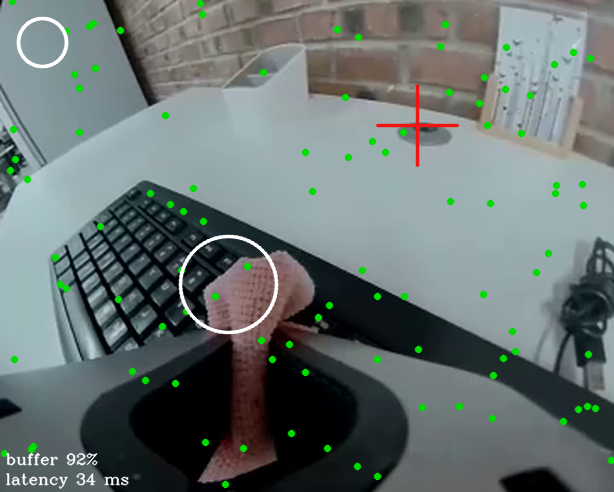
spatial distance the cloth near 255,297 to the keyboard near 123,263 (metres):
0.133
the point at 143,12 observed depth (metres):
0.528
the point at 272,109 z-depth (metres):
0.320
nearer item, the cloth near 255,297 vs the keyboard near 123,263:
cloth
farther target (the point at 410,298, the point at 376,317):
point at 410,298
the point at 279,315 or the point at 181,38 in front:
point at 279,315
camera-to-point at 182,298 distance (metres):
0.140
